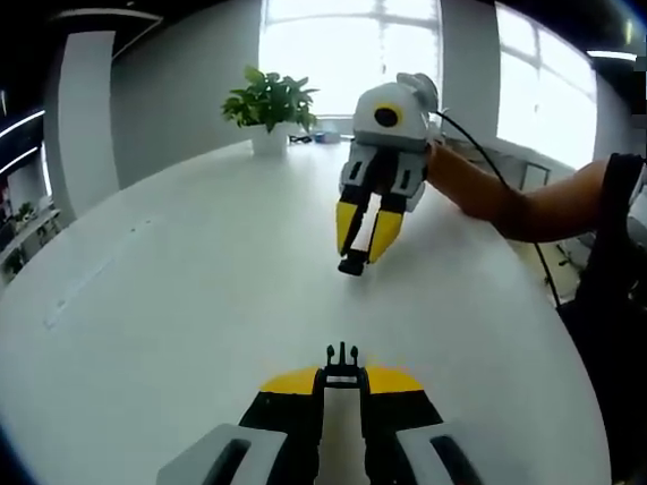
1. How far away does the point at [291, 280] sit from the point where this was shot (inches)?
about 8.6 inches
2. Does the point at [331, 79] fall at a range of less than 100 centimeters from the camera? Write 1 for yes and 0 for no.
0
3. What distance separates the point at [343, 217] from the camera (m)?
about 0.214 meters
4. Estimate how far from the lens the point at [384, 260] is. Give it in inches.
about 9.7 inches
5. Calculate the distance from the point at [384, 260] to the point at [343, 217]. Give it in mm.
about 69 millimeters
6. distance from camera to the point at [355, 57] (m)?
about 1.758 meters
